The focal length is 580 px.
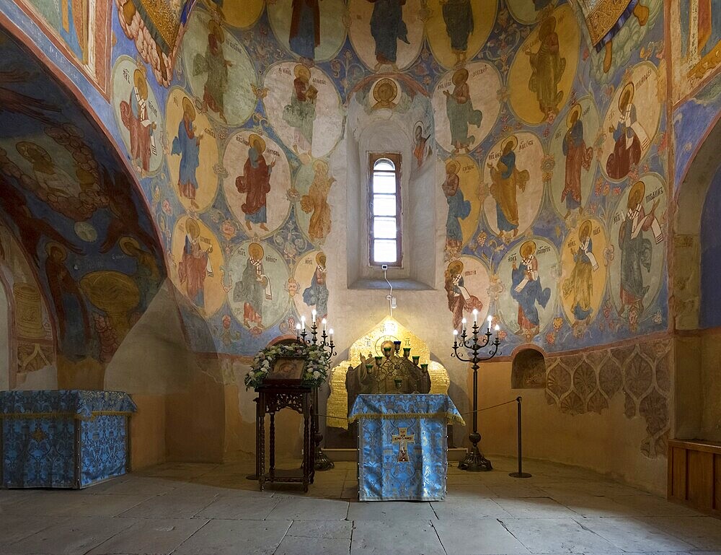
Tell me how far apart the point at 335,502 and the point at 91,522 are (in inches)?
105

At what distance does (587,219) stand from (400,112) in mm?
5516

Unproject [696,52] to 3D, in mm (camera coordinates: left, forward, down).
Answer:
(-4124, 7051, -2758)

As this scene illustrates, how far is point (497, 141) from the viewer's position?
40.4ft

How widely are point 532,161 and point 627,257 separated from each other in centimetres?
383

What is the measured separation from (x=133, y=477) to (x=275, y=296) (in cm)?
435

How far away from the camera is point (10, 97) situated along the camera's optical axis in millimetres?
6473

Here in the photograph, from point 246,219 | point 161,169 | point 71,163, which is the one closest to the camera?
point 71,163

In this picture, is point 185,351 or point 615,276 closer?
point 615,276

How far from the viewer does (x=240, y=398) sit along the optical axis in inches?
431

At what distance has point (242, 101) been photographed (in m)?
11.7

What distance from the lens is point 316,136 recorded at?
41.8 feet

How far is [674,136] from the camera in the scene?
748 centimetres

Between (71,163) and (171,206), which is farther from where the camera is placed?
(171,206)

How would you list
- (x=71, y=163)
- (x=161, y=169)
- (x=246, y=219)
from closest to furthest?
(x=71, y=163)
(x=161, y=169)
(x=246, y=219)

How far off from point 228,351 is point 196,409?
3.90 feet

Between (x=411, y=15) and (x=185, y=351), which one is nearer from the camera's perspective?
(x=185, y=351)

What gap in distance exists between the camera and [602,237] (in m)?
9.41

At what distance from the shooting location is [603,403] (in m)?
9.10

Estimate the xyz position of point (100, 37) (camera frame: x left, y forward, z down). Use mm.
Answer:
(3217, 7117, -2972)

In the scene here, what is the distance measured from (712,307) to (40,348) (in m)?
10.0

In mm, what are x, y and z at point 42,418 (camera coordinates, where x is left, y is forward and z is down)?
(4348, 7871, 1934)

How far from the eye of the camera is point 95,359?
9906 mm
